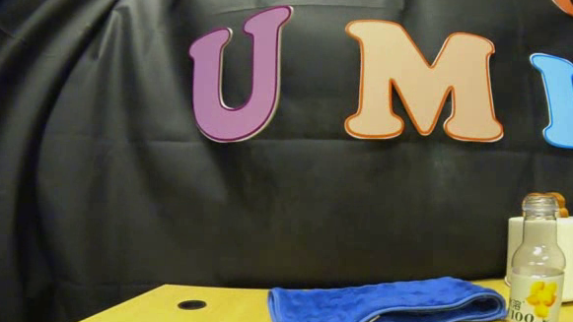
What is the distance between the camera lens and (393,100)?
0.623 m

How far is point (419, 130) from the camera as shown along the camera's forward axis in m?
0.602

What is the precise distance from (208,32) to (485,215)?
81.6cm

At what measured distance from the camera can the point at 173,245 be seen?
661 mm

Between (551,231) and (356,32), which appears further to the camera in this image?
(356,32)

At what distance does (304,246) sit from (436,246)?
275 millimetres

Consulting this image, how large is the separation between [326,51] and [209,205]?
0.449 metres

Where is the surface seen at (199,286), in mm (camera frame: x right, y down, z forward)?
(-214, 303, 652)

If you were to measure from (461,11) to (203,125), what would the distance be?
704 mm

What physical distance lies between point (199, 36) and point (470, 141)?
0.700 m

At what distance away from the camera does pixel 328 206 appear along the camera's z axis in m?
0.620

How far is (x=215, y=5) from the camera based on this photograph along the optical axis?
0.748m

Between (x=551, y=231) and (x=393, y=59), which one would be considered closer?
(x=551, y=231)

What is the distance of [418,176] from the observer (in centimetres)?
59.2

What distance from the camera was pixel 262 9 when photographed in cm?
72.5

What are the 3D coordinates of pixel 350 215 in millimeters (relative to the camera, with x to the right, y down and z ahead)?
(126, 122, 609)

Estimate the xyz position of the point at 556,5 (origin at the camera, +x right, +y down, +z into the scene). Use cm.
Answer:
(76.1, -64.2, 61.8)

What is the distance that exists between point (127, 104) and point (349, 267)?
0.668 metres

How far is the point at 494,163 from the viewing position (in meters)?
0.569

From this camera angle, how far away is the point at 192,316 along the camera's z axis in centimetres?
43.7
